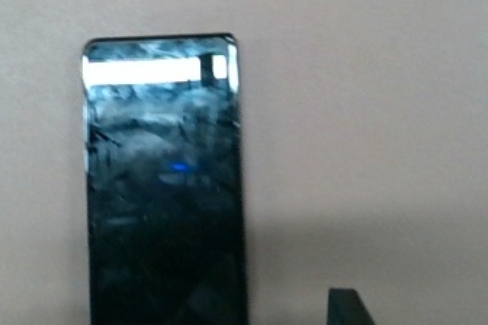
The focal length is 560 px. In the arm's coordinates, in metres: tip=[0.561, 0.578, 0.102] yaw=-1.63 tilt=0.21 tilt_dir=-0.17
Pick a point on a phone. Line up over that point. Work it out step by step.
Phone: at (166, 229)
Going straight down, the gripper lands at: (173, 251)
Error right in the image ≈ -0.004 m
Error up in the image ≈ 0.010 m
Image right, in the arm's axes = (cos(yaw), sin(yaw)) = (cos(-1.63), sin(-1.63)) = (-0.059, -0.998)
Image up, in the arm's axes = (-sin(yaw), cos(yaw)) = (0.998, -0.059)
Move = error right × image right + error up × image up = -0.004 × (-0.059, -0.998) + 0.010 × (0.998, -0.059) = (0.010, 0.003) m
New position = tip + move = (0.561, 0.578) + (0.010, 0.003) = (0.571, 0.581) m
Length of the move = √(0.010² + 0.003²) = 0.010 m
Lined up already (within 0.02 m)? 0.010 < 0.02, so yes
